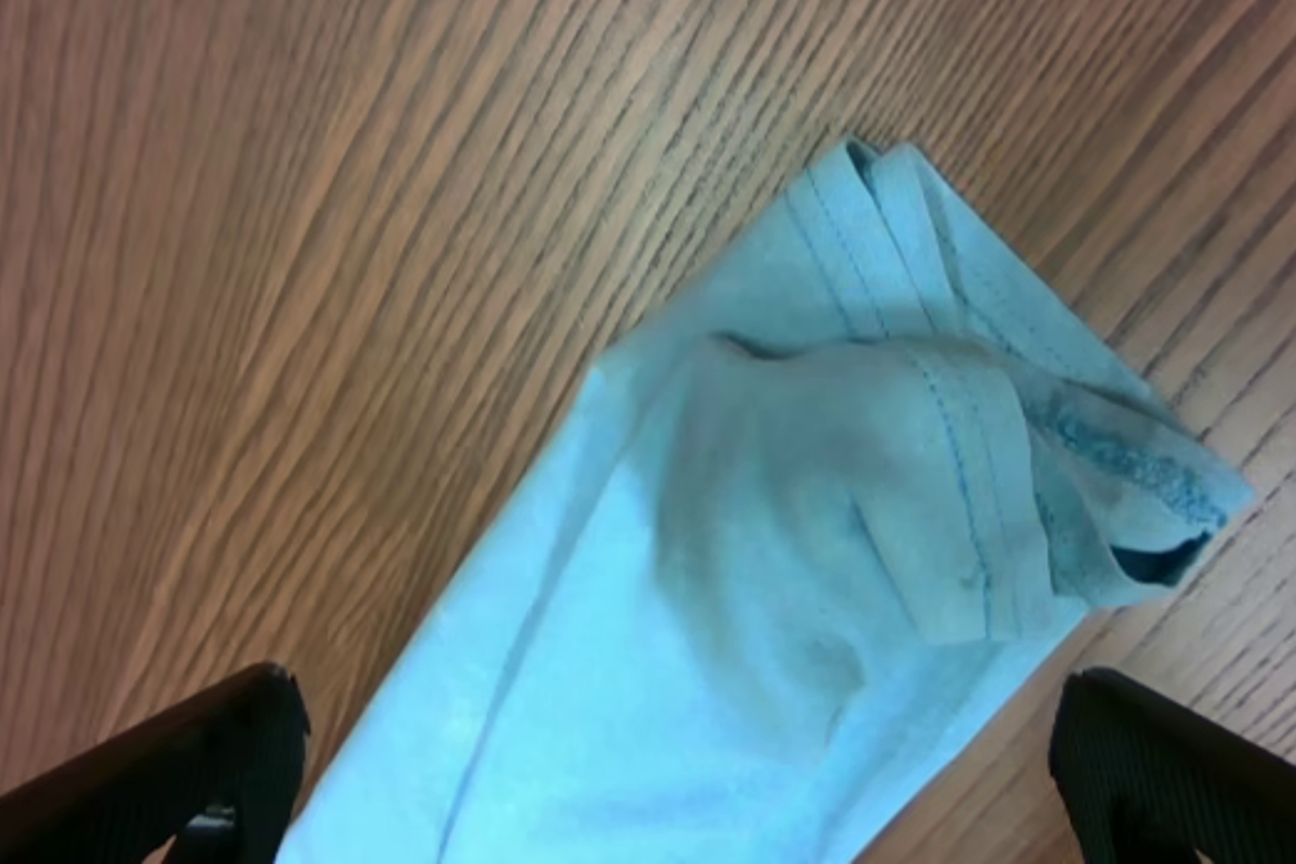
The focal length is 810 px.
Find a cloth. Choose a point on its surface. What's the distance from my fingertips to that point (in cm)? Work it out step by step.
Where the fingertips would meet: pixel (676, 709), depth ≈ 9.5 cm
Cloth: pixel (865, 470), depth ≈ 15.8 cm
Forward = object depth − fingertip depth = 15.8 − 9.5 = 6.3 cm
Right of the fingertips ≈ 3.7 cm
Down from the fingertips ≈ -2.4 cm
Total distance = √(forward² + right² + down²) = √(6.3² + 3.7² + (-2.4)²) = 7.7 cm
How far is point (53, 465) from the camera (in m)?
0.266
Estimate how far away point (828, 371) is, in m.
0.165
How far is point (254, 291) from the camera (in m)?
0.231
